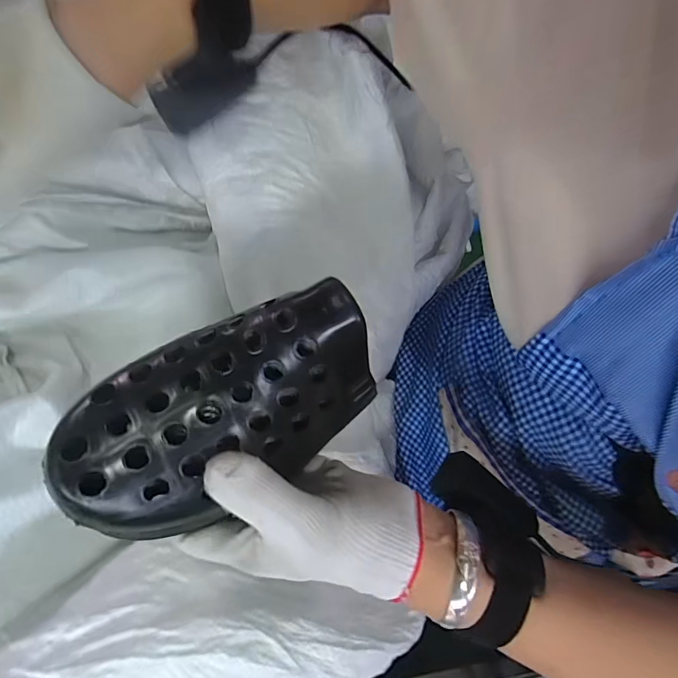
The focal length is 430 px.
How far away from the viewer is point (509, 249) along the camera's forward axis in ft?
0.880

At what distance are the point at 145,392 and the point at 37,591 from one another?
185 millimetres

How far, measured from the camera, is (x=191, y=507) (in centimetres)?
18.9

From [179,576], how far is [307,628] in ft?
0.278

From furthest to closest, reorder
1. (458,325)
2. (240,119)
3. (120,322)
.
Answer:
(458,325), (120,322), (240,119)

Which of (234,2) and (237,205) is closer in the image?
(234,2)

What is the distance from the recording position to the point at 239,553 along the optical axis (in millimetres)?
220

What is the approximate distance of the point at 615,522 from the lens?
323 millimetres

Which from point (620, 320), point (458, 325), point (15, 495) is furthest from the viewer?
point (458, 325)

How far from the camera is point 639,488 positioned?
0.300m

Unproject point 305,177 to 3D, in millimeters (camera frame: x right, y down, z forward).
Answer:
(-24, -116, 309)

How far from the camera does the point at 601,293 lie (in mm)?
218

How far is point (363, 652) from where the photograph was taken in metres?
0.273

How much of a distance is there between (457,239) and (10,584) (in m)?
0.425

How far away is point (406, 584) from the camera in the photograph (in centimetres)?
21.1

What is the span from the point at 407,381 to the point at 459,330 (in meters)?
0.075

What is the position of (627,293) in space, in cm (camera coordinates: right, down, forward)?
(13.9, -2.2, 20.8)

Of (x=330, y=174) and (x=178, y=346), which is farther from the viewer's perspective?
(x=330, y=174)

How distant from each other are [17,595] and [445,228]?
0.421 m

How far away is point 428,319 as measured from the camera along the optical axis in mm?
450

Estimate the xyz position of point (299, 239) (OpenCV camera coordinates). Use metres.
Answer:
(-0.028, -0.070, 0.303)

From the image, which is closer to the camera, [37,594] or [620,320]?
[620,320]

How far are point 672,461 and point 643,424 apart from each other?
24 millimetres
